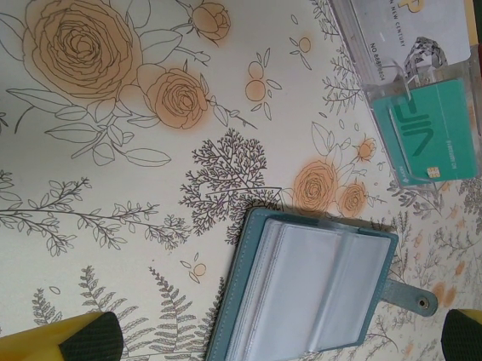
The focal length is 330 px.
Prompt: Relative to where the hand is now, is the card holder at pixel 306,285 left or right?
Response: right

Prompt: How far is the card holder at pixel 306,285 from where the picture was taken? Measure in cm. Round it. Spell it out.
Response: twenty-two centimetres

Prompt: Say whether the teal card at pixel 431,121 is left of the gripper.
Response: no

